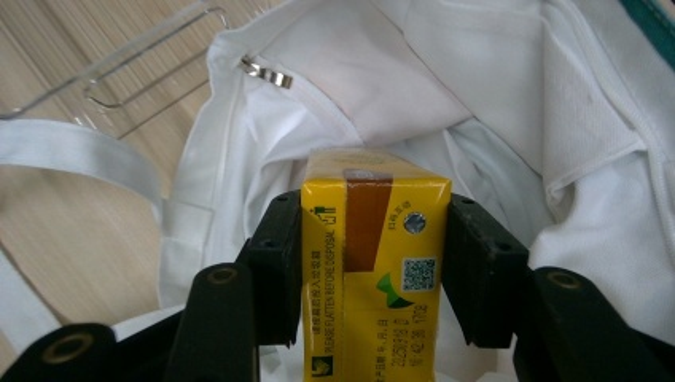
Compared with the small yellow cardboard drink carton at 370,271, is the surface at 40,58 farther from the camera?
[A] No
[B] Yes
B
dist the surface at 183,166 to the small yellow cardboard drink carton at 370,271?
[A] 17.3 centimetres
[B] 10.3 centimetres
A
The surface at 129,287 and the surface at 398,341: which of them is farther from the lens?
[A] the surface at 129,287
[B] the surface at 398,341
A
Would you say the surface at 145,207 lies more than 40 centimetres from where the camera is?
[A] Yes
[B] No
B
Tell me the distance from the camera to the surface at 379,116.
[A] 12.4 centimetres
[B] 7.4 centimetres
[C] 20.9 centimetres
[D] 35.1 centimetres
C
